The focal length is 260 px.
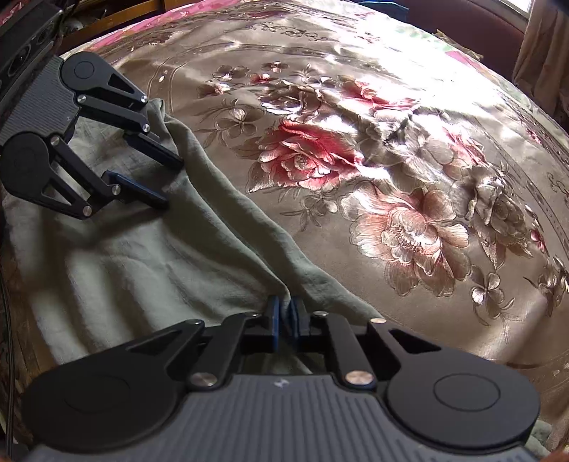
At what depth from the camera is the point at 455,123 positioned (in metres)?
0.28

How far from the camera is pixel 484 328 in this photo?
0.15m

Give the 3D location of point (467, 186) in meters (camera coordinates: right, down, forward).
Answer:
(0.195, -0.054, 0.221)

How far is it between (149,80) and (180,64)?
0.06m

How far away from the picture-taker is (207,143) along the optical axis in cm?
23.0

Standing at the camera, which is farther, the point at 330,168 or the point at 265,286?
the point at 330,168

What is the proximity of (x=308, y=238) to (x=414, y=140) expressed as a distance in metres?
0.18

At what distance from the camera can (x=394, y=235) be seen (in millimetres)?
192

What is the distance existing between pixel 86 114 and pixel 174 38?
16.07 inches

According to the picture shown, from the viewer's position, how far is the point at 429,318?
158mm

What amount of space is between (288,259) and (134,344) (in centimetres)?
10.2

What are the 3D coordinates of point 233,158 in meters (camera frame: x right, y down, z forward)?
(-0.040, -0.069, 0.222)

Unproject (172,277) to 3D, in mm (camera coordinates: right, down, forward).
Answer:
(-66, 24, 152)

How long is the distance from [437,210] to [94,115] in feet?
0.98

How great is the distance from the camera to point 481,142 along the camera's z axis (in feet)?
0.89

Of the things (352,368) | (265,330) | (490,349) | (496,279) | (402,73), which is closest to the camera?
(352,368)

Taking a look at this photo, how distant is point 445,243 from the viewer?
0.623 feet

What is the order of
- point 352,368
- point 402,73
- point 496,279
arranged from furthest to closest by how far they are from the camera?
point 402,73
point 496,279
point 352,368

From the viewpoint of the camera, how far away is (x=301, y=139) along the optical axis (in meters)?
0.24

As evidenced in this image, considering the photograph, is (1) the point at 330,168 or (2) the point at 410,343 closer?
(2) the point at 410,343

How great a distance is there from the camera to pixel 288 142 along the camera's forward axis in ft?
0.77

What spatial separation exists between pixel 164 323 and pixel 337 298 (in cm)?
9.8
